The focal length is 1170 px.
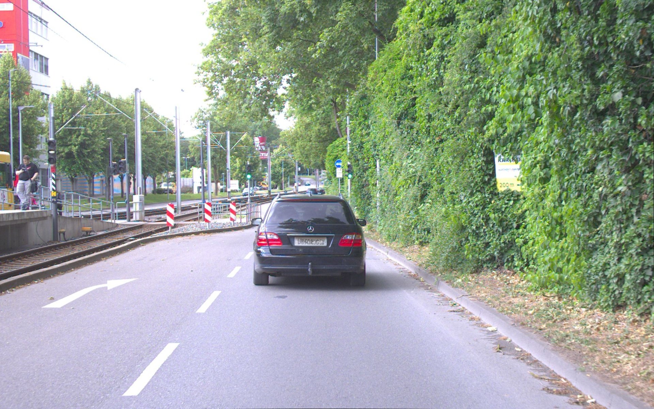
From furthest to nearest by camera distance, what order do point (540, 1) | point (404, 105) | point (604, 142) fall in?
1. point (404, 105)
2. point (540, 1)
3. point (604, 142)

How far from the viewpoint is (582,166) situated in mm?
12748

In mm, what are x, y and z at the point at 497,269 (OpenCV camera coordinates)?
(2629, 1047, 17767)

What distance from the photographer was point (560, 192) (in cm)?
1335

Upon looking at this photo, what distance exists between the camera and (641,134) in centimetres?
1097

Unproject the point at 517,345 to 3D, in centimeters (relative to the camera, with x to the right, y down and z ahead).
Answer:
(193, 145, 1168)

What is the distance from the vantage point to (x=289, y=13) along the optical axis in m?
34.1

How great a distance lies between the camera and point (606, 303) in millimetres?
11895

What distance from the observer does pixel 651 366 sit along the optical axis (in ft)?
29.5

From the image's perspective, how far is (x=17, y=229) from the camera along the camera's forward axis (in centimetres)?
3334

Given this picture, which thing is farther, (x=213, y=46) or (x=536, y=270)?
(x=213, y=46)

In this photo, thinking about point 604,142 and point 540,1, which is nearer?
point 604,142

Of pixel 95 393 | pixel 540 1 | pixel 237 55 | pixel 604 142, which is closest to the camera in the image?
pixel 95 393

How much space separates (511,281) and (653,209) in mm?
6912

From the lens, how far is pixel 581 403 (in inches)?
338

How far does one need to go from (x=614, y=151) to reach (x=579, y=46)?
3.33ft

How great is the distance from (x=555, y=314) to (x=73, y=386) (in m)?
5.72

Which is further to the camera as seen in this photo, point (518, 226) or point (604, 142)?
point (518, 226)

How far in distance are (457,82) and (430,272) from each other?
518 cm

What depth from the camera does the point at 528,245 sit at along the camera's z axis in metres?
16.3

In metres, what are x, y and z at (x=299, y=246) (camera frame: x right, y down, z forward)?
(-0.38, 0.69, 17.29)

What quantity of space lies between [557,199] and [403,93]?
12833mm

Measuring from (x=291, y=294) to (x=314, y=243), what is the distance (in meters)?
0.90
